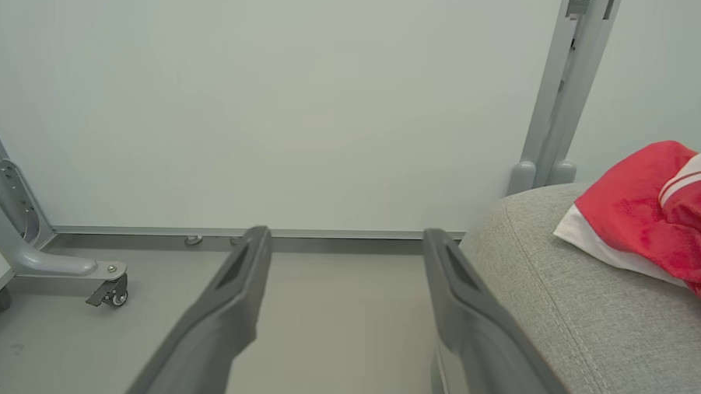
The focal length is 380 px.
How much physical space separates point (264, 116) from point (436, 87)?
0.941 ft

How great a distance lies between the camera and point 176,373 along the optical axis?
2.51 inches

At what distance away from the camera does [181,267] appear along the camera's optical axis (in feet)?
2.607

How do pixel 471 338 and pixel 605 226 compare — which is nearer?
pixel 471 338

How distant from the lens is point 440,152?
2.226 ft

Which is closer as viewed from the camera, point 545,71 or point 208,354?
point 208,354

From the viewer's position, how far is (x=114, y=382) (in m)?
0.571

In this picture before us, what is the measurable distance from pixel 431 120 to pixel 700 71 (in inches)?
16.29

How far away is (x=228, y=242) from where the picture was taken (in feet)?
2.824

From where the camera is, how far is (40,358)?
60.4cm

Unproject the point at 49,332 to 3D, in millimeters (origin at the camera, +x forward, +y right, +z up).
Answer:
(653, -551, -248)

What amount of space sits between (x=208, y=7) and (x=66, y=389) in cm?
63.3

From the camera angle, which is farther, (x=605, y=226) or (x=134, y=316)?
(x=134, y=316)

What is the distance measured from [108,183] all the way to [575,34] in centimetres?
84.9

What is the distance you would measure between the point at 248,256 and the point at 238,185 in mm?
657

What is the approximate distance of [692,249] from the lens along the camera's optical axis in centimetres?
25.5

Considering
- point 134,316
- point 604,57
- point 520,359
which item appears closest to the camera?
point 520,359

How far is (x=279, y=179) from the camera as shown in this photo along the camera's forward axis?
2.346ft

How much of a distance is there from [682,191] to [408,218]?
0.501 metres

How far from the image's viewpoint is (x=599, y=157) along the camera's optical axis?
2.216ft

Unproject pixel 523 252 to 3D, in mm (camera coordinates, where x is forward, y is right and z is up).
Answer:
(346, 155, -50)

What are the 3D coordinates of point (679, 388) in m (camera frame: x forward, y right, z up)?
(0.215, 0.189, -0.110)

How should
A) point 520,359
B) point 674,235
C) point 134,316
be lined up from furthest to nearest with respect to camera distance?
point 134,316
point 674,235
point 520,359
